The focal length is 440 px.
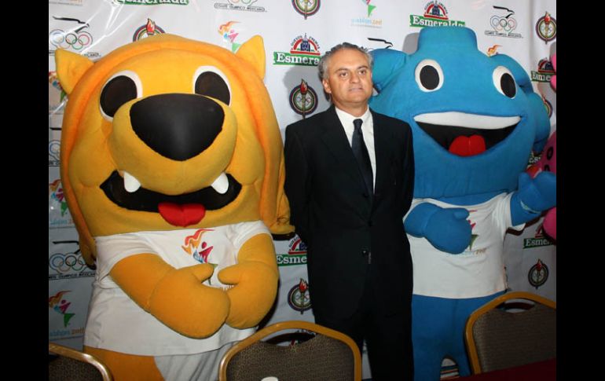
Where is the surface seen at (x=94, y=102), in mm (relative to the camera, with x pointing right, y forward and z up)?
(-802, 1692, 340)

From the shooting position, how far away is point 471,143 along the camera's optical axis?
216 centimetres

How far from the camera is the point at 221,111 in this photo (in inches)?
62.1

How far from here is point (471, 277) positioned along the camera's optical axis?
2.17m

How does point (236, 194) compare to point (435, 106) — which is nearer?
point (236, 194)

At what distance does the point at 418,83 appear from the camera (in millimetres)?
2225

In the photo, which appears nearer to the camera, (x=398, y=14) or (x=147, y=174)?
(x=147, y=174)

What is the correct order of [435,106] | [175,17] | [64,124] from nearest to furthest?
[64,124]
[435,106]
[175,17]

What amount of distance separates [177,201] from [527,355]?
147cm

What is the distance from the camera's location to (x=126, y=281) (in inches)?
61.7

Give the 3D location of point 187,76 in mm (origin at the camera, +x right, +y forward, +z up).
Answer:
(-440, 1676, 435)

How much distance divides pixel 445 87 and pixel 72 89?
5.56ft

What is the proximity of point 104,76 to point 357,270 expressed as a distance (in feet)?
4.29

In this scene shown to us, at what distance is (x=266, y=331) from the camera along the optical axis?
58.7 inches

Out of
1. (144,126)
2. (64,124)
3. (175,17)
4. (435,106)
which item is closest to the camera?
(144,126)

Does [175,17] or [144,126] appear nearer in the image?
[144,126]

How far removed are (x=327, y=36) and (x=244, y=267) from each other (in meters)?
1.72

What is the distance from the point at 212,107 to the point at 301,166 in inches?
20.4

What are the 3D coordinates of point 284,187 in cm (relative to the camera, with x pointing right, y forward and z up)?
(-9, 204, 1)

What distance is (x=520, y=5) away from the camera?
123 inches

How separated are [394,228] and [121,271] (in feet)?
3.73

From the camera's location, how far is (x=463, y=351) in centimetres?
225

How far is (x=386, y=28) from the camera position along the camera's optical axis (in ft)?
9.43
